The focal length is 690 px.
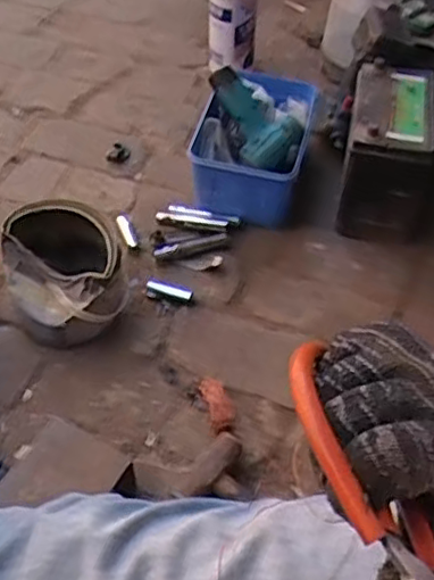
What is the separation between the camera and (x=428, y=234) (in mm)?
1096

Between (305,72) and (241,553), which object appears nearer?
(241,553)

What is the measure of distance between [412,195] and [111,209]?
47.3cm

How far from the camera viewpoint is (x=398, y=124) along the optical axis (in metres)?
0.992

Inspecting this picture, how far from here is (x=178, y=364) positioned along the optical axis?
970mm

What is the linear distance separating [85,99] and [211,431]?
66.6 centimetres

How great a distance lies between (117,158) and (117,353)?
360mm

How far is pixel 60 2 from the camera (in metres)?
1.358

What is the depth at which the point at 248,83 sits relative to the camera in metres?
1.078

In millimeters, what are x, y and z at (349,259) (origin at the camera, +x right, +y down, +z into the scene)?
(206, -47, 1068)

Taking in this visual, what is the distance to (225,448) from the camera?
0.852 meters

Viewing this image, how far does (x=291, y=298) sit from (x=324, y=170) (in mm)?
281

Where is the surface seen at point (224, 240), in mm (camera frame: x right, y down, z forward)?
(11, -76, 1060)

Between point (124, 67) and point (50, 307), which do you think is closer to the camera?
point (50, 307)

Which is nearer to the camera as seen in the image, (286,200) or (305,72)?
(286,200)

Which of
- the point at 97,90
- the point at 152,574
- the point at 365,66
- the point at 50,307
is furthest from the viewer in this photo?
the point at 97,90

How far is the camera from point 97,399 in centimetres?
94.6

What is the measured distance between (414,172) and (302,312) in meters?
0.280

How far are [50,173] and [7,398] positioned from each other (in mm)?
389

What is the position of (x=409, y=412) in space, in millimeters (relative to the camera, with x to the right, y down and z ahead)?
(77, 48, 278)

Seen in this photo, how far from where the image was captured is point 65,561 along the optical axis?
1.673 feet

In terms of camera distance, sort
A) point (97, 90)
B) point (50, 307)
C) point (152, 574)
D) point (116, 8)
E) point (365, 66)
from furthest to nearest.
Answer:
point (116, 8), point (97, 90), point (365, 66), point (50, 307), point (152, 574)

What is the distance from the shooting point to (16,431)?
0.901m
